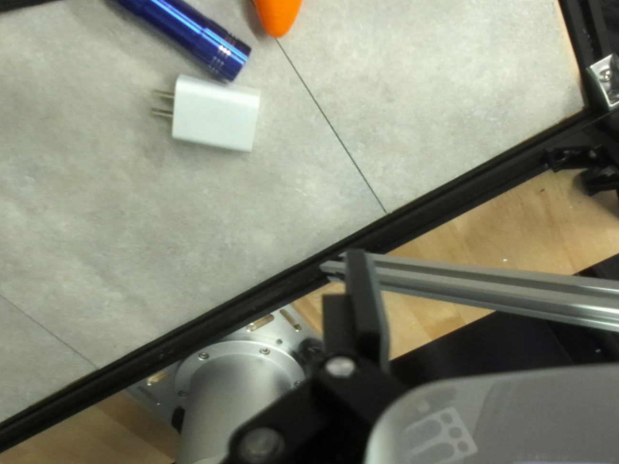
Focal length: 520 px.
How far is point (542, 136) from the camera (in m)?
0.374
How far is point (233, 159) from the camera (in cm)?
37.1
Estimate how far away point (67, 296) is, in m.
0.428
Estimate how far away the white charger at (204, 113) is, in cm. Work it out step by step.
Actual span: about 3.9 cm
Endpoints: (199, 142), (210, 81)
Apparent span = sqrt((210 - 199)^2 + (142 - 81)^2) = 62 px
Distance = focal length * actual span / apparent span = 520 * 3.9 / 62 = 32.7 cm
